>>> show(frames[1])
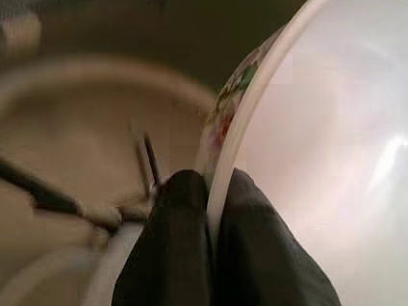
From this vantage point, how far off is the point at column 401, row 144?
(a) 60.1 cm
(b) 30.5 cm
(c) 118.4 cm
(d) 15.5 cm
d
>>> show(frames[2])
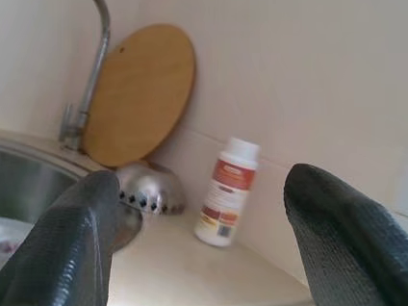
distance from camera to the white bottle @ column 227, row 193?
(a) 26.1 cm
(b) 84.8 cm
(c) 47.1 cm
c
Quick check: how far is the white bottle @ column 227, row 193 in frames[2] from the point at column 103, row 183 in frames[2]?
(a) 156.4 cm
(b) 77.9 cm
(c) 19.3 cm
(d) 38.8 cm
d
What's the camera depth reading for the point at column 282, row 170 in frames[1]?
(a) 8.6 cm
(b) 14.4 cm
b
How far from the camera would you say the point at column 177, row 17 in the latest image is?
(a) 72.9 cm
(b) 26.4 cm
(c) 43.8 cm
a
